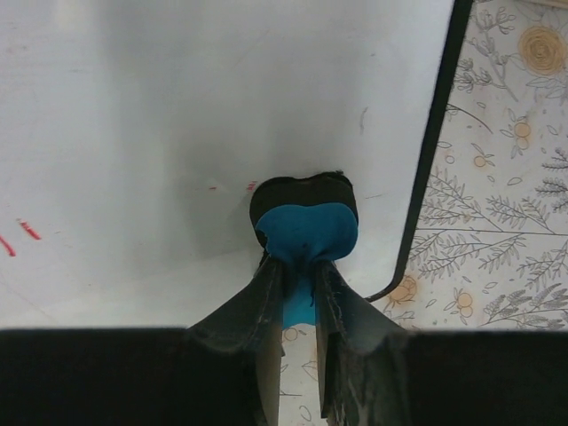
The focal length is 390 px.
### Could you check if the surface at (213, 27) is closer to the camera than 0.2 m?
yes

### is there a blue eraser here
yes

